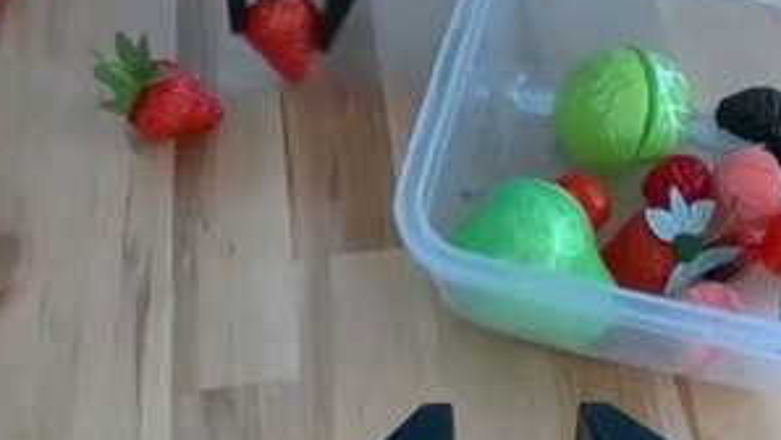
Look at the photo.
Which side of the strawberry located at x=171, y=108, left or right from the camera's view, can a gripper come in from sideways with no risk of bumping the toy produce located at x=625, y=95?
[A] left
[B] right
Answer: A
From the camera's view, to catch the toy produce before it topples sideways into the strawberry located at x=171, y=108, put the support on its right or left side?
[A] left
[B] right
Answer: A
